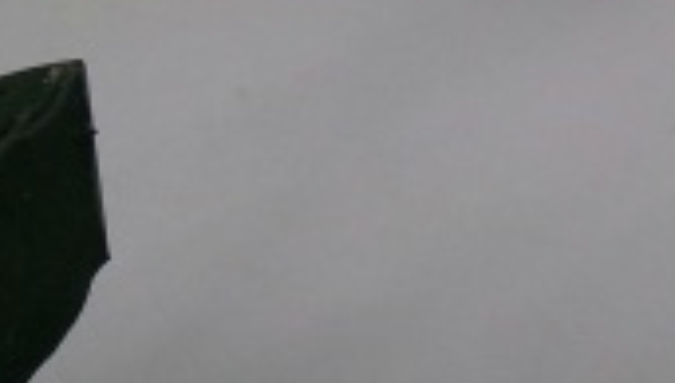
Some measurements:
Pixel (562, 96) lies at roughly 221 mm from the camera.
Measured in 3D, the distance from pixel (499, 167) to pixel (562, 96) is 31 mm.
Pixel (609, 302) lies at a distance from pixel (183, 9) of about 137 mm.
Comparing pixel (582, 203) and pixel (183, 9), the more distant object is pixel (183, 9).
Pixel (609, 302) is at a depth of 185 mm.
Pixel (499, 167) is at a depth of 207 mm.
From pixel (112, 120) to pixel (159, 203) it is 28 mm.
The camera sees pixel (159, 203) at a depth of 199 mm.
